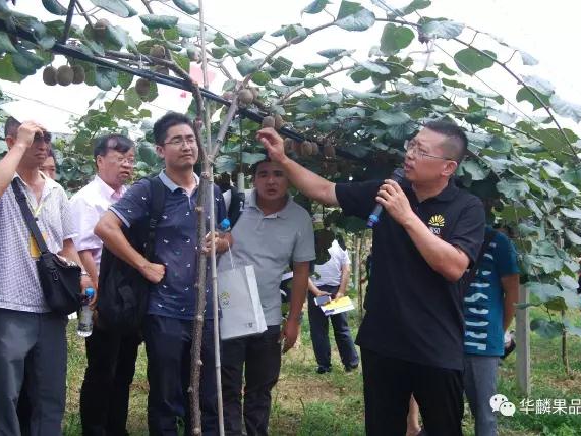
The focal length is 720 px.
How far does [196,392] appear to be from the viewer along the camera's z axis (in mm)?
2404

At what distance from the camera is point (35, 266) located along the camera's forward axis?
2761mm

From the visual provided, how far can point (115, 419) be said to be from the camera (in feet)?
12.3

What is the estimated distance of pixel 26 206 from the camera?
9.12 feet

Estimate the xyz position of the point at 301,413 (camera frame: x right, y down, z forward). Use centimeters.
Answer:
(7, 130, 481)

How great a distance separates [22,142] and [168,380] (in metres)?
1.10

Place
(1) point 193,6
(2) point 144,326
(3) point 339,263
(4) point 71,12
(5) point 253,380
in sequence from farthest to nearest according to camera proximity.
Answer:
(3) point 339,263 → (5) point 253,380 → (2) point 144,326 → (1) point 193,6 → (4) point 71,12

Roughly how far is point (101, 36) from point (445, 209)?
138cm

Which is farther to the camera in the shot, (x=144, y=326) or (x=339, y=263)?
(x=339, y=263)

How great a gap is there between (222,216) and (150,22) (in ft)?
3.75

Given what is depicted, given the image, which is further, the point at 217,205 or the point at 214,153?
the point at 217,205

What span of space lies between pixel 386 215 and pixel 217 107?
0.99 m

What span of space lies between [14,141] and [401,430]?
1.91 metres

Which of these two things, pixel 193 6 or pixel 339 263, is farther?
pixel 339 263

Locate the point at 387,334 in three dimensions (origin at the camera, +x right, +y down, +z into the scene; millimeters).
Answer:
(361, 436, 2691)

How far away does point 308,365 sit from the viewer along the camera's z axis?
673 centimetres

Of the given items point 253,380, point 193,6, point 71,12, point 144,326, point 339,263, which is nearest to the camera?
point 71,12

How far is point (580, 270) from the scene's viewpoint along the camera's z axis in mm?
3319

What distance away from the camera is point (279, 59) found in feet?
9.85

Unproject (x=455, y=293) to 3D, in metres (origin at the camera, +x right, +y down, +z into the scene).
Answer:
(0.61, 0.28, 2.69)

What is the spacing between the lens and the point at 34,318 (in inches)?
108

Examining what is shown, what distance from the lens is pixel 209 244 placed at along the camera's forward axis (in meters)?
2.85

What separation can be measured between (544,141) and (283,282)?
66.5 inches
